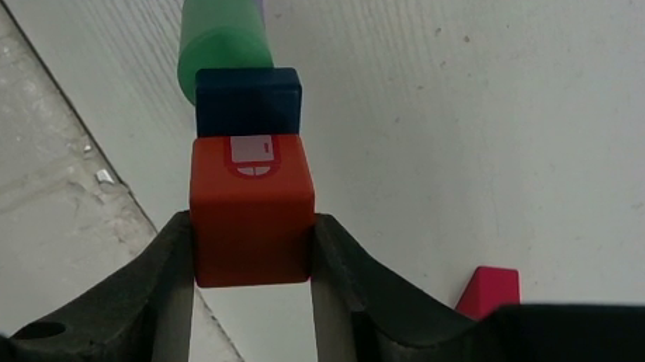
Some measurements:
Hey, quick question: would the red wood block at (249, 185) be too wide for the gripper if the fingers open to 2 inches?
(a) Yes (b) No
(b) No
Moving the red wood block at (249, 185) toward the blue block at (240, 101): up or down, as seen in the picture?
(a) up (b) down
(a) up
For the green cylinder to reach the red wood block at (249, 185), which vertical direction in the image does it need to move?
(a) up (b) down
(b) down
